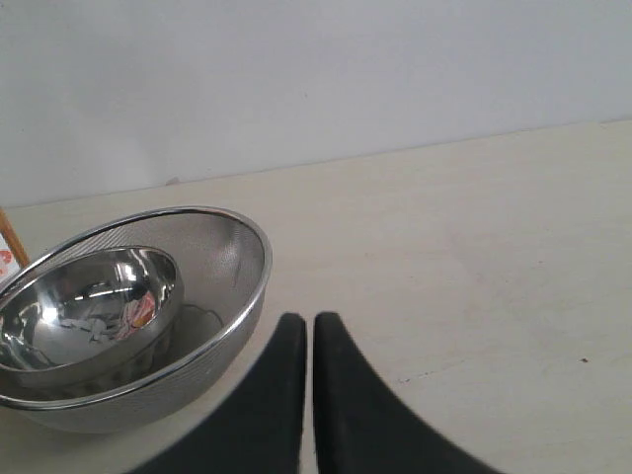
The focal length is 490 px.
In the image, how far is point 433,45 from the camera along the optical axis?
61.9 cm

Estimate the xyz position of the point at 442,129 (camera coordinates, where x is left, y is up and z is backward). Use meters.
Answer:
(-0.179, 0.116, -0.680)

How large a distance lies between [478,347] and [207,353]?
192mm

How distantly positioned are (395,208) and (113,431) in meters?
0.355

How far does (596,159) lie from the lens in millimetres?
578

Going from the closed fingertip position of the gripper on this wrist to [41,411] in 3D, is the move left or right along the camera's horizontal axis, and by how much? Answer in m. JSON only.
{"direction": "left", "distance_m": 0.147}

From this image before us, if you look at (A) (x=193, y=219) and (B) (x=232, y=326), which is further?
(A) (x=193, y=219)

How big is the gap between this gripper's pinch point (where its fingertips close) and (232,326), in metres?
0.190

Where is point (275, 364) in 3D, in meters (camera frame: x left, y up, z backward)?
(0.007, -0.028, -0.089)

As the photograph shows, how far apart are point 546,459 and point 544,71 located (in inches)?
20.45

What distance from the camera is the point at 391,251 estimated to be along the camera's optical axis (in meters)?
0.475

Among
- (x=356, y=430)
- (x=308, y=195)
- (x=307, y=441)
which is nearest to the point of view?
(x=356, y=430)

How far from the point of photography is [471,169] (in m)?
0.604

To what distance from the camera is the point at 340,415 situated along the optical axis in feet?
0.242

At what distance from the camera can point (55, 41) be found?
0.593m

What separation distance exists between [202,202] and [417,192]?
0.895ft

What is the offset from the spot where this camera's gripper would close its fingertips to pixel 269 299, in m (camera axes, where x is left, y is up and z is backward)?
(0.040, -0.046, -0.316)

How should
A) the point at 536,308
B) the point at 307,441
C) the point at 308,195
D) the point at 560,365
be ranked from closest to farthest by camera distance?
the point at 307,441 → the point at 560,365 → the point at 536,308 → the point at 308,195

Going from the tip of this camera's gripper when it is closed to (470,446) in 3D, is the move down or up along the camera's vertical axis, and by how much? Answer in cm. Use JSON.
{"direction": "down", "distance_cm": 10.5}

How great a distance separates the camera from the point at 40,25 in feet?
1.911

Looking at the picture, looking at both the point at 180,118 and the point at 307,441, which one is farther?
the point at 180,118

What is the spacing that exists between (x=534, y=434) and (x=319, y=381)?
0.255 metres

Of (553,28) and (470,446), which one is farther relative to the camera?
(553,28)

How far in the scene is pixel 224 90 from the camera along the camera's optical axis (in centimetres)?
63.4

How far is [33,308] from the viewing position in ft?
1.315

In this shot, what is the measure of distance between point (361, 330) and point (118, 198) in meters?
0.444

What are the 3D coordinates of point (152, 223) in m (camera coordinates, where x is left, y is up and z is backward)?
(0.149, -0.010, -0.451)
